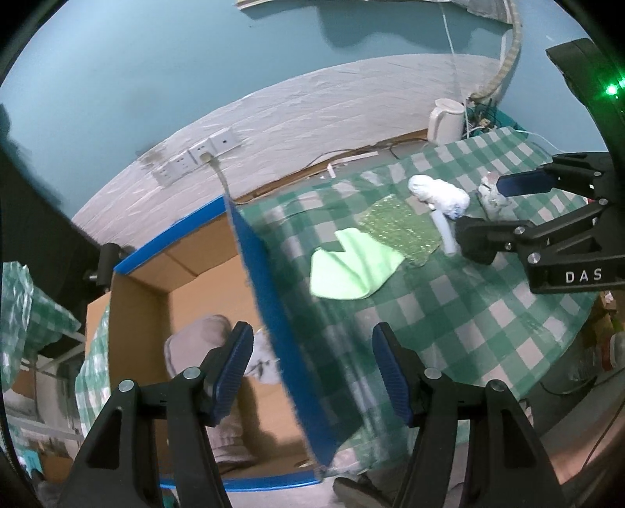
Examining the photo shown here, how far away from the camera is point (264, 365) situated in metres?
0.24

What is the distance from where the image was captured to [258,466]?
19.7cm

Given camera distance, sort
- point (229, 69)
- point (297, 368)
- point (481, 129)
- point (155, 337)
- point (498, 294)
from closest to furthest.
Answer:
point (297, 368) < point (498, 294) < point (155, 337) < point (229, 69) < point (481, 129)

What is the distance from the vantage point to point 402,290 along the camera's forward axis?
27.6 cm

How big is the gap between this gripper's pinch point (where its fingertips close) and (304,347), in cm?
15.3

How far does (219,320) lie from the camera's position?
0.30 meters

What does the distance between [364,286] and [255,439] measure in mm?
225

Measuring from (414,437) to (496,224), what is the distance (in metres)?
0.21

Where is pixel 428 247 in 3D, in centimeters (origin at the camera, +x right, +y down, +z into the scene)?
(15.5, -2.2, 28.9)

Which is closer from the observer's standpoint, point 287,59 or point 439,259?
point 439,259

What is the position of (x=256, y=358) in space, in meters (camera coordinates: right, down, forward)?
(-0.061, 0.106, 0.248)

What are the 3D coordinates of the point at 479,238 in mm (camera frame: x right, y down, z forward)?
(107, -16, 124)

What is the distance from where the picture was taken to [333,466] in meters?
0.19

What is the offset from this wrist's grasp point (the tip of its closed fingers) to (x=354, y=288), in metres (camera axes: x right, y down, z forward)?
(0.049, -0.007, 0.135)

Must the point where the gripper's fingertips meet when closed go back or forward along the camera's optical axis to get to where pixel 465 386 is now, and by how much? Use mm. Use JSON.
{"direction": "back", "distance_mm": 63}

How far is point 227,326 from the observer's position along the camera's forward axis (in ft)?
0.98

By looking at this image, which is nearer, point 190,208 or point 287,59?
point 287,59

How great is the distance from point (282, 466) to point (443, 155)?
531 millimetres

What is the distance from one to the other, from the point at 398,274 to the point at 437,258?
0.06 metres

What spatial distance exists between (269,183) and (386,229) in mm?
733

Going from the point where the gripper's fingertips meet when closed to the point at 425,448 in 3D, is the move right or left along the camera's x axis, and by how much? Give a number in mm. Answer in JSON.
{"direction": "right", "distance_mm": 30}

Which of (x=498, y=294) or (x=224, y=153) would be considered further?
(x=224, y=153)

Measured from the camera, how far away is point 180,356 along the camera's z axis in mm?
275

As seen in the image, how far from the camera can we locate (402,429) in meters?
0.19

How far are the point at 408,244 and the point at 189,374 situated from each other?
0.938ft

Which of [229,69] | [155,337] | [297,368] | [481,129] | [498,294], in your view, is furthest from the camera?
[481,129]

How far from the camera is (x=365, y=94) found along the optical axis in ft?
2.29
